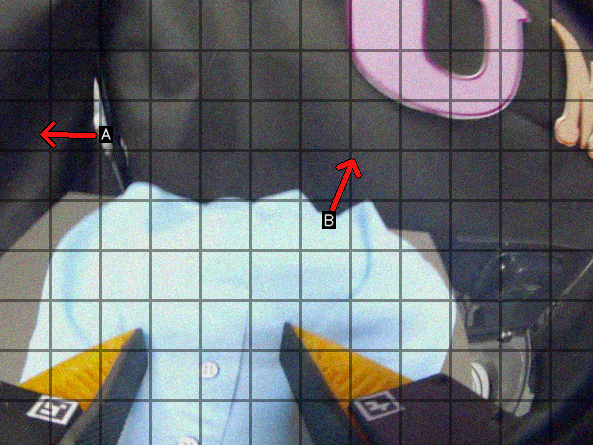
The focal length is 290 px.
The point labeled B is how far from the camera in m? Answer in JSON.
{"estimate_m": 0.446}
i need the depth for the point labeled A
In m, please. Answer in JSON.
{"estimate_m": 0.250}
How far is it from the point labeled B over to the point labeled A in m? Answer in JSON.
{"estimate_m": 0.450}
